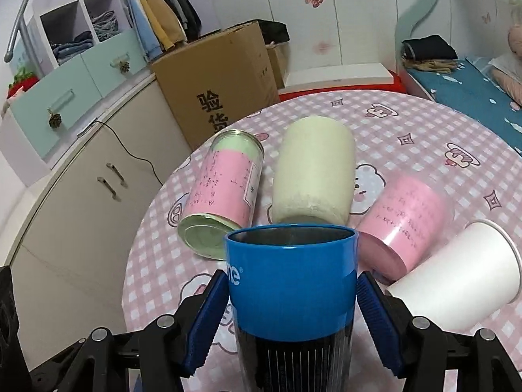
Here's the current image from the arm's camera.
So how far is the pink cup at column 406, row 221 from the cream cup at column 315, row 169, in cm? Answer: That's roughly 8cm.
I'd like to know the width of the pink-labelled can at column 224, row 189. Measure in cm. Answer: Approximately 6cm.
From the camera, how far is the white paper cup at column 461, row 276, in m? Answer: 0.12m.
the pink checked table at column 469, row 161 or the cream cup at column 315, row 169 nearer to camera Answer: The nearer one is the cream cup.
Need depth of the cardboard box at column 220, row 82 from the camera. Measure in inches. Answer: I'd estimate 35in.
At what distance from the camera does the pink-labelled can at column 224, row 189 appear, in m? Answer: About 0.21m from the camera.
